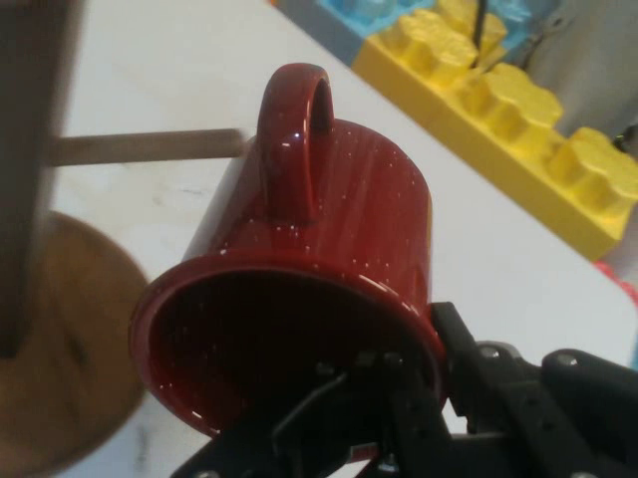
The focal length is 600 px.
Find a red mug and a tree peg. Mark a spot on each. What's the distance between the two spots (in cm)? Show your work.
Red mug: pixel (310, 289), depth ≈ 21.5 cm
Tree peg: pixel (141, 148), depth ≈ 19.9 cm
Offset in the image plane ≈ 7.3 cm
Depth offset = 21.5 - 19.9 = 1.6 cm
Distance = √(offset in the image plane² + depth offset²) = √(7.3² + 1.6²) = 7.5 cm
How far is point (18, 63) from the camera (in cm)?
15.9
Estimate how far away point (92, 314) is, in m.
0.300
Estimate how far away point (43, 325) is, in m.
0.287
